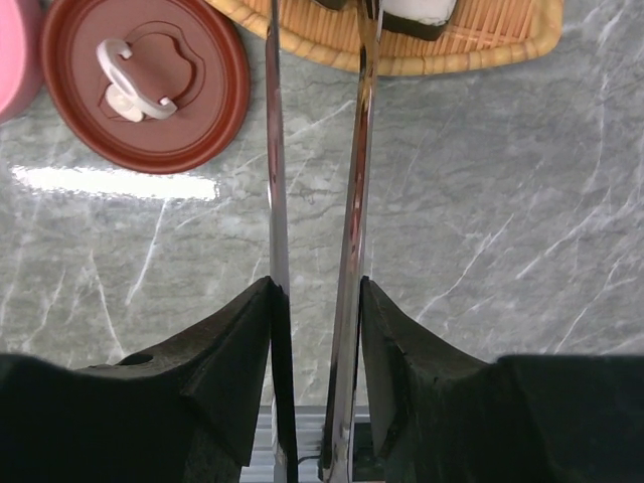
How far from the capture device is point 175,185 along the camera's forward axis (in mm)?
271

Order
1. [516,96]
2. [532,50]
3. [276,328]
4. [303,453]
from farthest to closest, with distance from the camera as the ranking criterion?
[303,453]
[516,96]
[532,50]
[276,328]

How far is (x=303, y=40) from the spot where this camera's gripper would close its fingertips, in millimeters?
148

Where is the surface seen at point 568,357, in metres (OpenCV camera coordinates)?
(0.020, 0.010, 0.034)

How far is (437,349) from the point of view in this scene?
0.083 metres

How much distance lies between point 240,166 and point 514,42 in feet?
0.596

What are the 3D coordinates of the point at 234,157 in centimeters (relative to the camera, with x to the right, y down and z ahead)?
(-6.4, -5.5, 26.7)

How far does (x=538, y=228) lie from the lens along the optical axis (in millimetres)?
308

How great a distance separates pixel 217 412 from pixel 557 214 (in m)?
0.307

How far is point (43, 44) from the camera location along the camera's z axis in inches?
8.48

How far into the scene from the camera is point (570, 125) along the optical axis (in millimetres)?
278

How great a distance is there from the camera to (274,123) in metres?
0.141

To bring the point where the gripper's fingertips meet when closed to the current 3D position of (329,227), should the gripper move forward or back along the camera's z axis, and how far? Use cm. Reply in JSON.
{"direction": "forward", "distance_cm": 14.4}

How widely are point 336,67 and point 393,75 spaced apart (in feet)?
0.151

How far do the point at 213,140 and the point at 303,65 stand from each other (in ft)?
0.240

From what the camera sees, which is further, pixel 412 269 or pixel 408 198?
pixel 412 269

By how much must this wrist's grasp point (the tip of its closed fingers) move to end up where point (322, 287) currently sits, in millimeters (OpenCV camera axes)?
(0, 19, 163)

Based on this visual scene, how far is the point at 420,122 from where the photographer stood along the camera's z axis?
0.268 metres

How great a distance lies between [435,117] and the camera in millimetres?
268

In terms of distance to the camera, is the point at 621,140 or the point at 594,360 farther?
the point at 621,140

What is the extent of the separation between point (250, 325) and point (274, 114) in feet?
0.245

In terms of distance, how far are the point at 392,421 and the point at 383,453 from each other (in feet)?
0.069

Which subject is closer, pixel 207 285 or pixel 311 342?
pixel 207 285

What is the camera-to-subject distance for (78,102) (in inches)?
9.10

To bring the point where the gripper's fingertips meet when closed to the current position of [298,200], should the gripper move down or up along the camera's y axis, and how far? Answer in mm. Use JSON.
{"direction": "up", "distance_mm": 46}

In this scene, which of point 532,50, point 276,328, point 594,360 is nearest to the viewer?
point 594,360

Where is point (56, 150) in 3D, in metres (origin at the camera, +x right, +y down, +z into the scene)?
(-0.177, -0.058, 0.255)
